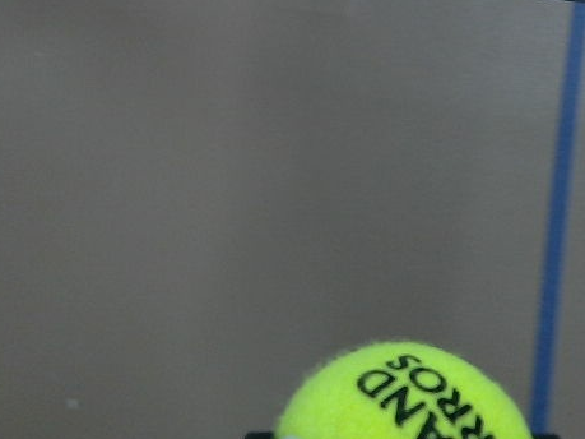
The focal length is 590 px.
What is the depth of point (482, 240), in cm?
32.8
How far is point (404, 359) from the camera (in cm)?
12.4
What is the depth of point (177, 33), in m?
0.37
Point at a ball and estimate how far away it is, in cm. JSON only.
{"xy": [394, 393], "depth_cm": 11.7}
